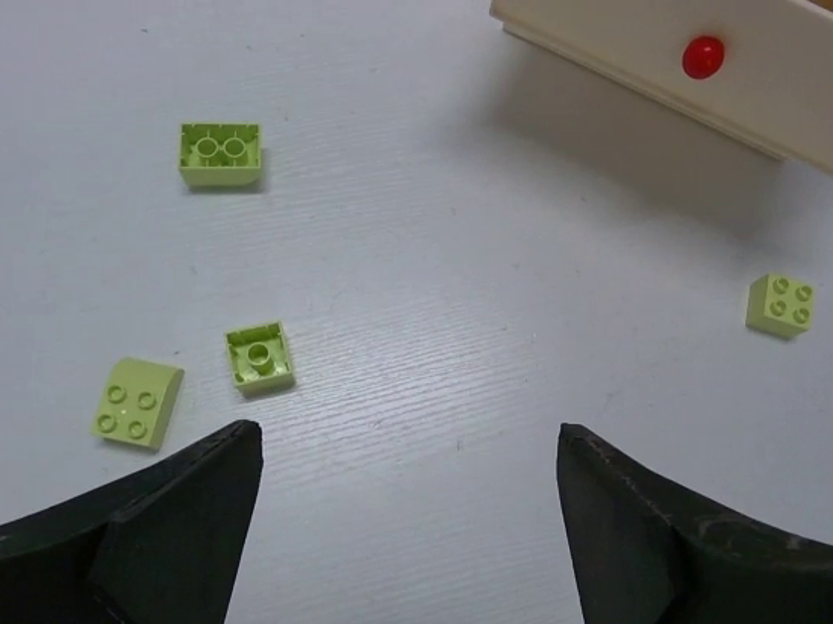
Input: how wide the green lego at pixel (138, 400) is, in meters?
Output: 0.034m or so.
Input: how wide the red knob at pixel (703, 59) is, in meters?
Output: 0.019m or so.
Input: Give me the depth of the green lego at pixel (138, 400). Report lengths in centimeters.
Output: Approximately 31.4cm.
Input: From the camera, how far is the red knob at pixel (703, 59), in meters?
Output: The camera is 0.288m from the red knob at pixel (703, 59).
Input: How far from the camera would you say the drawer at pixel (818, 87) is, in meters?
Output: The depth is 0.286m.
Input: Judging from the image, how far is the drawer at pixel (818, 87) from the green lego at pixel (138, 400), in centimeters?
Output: roughly 37.8cm
